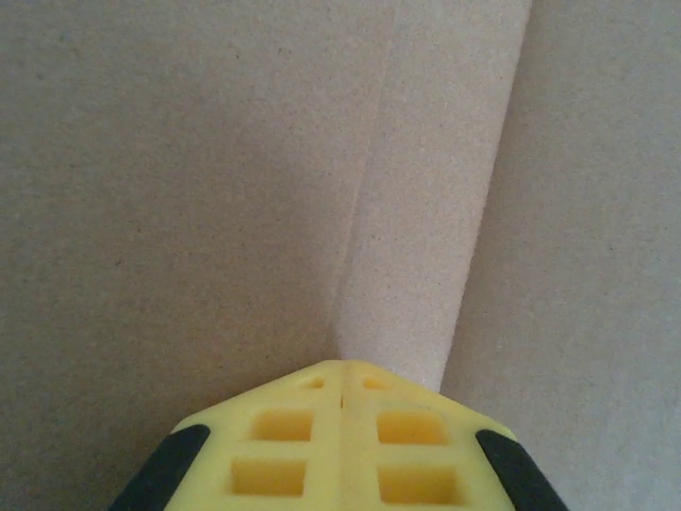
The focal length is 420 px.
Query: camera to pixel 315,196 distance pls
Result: 8.3 cm
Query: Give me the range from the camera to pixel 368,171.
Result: 9.0 cm
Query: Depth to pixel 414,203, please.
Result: 10.1 cm
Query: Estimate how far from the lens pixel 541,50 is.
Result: 11.9 cm
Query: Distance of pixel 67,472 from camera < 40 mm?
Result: No
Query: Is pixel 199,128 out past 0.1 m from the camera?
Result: No
